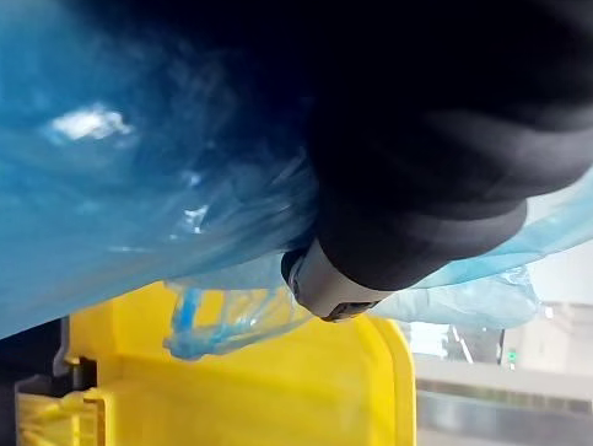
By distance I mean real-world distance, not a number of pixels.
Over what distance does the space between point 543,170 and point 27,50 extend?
0.286 ft

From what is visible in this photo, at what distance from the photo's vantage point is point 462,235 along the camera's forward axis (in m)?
0.07

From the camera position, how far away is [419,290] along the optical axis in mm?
138

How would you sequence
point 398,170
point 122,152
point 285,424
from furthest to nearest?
point 285,424 → point 122,152 → point 398,170

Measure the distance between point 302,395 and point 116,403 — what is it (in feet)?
0.51

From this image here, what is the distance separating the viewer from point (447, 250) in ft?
0.24

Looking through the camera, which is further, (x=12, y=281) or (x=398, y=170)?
(x=12, y=281)

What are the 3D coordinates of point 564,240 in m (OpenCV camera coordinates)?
(0.086, 0.005, 0.113)

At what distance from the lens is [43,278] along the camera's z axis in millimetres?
103

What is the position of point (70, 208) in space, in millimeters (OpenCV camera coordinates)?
(-52, -3, 92)

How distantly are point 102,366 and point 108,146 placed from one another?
0.964ft

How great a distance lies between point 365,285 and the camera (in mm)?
92

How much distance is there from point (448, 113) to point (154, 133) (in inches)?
2.30

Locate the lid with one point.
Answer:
(235, 433)

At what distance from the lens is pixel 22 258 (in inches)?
3.86

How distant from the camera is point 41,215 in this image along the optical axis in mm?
92

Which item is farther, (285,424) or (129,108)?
(285,424)

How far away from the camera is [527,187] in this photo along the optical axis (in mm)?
61
